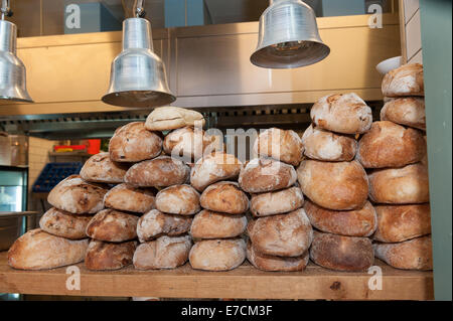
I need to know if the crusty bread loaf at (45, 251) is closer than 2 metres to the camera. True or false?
True.

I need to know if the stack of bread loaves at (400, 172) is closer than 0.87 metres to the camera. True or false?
False.

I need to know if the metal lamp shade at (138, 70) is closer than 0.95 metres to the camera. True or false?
False.

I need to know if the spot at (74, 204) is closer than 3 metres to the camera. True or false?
True.

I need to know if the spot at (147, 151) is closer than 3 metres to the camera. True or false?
True.

